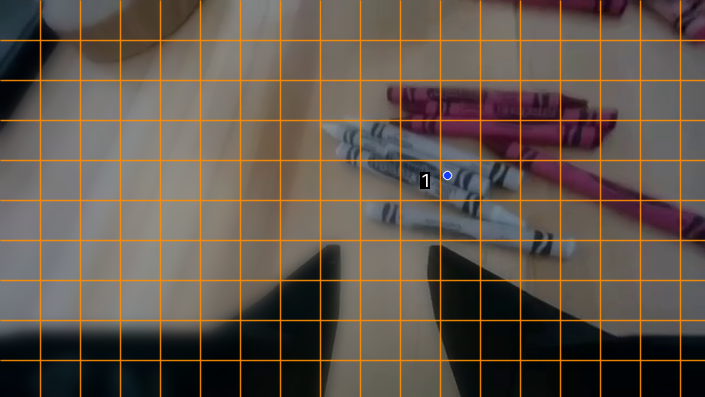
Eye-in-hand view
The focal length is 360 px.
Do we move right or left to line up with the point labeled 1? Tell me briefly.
Right, no doubt.
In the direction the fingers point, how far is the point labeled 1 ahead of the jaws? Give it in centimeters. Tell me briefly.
5.5 centimetres along the approach axis.
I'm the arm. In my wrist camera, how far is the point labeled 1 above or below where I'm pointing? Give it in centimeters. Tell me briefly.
1.3 centimetres up in the wrist view.
